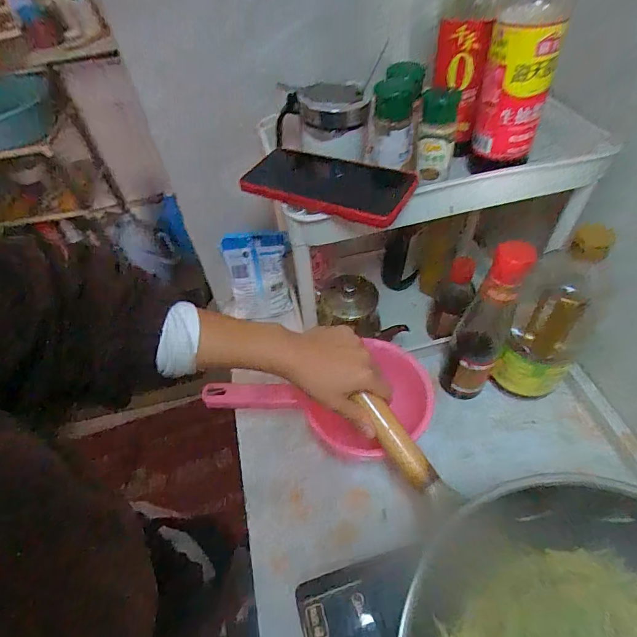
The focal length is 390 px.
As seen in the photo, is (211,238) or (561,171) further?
(211,238)

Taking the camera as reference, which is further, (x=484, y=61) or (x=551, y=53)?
(x=484, y=61)

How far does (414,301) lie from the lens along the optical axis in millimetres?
704

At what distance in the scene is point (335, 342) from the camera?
14.24 inches

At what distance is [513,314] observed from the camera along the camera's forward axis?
0.477 m

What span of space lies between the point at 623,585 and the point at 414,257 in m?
0.466

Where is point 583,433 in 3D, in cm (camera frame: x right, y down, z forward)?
(34.0, 14.8, 49.8)

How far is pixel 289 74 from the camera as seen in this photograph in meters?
0.533

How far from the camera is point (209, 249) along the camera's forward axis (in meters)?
0.731

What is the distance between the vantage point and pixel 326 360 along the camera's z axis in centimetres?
35.6

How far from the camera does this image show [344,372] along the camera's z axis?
14.11 inches

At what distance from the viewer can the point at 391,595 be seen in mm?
371

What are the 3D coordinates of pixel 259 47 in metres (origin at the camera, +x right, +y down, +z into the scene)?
(-0.068, -0.312, 0.448)

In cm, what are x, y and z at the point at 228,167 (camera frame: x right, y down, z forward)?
(-12.5, -21.0, 54.0)

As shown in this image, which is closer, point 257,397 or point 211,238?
point 257,397

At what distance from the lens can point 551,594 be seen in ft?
1.156

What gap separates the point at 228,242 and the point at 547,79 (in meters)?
0.425

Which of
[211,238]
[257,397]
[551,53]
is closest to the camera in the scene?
[551,53]

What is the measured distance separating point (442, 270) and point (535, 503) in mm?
383

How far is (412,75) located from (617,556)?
1.601 ft

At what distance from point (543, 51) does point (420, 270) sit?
1.184 ft

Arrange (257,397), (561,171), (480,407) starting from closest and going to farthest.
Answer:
(561,171)
(257,397)
(480,407)

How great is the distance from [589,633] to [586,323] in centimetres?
29.0
